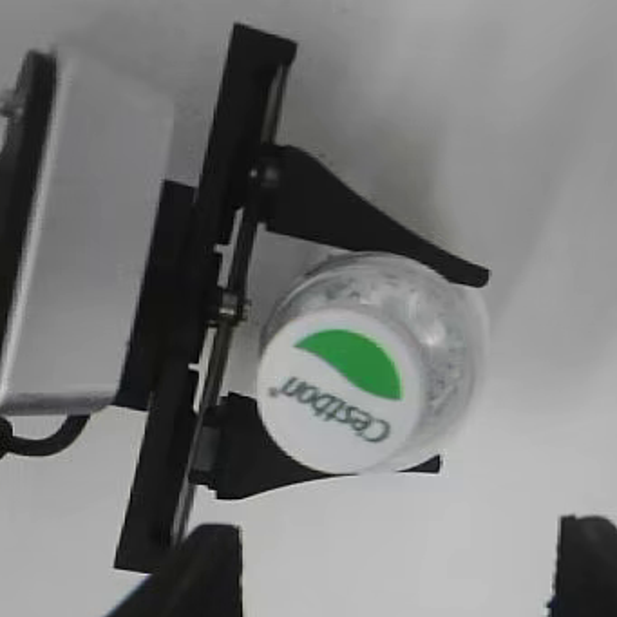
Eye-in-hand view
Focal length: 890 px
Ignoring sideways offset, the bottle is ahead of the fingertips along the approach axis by 51 millimetres.
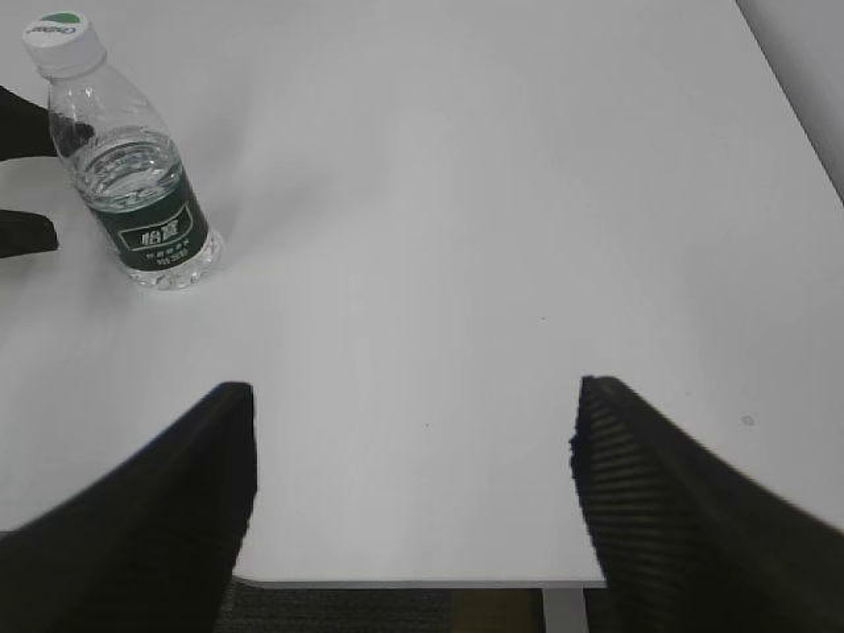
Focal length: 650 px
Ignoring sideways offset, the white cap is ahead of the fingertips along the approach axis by 231 millimetres.
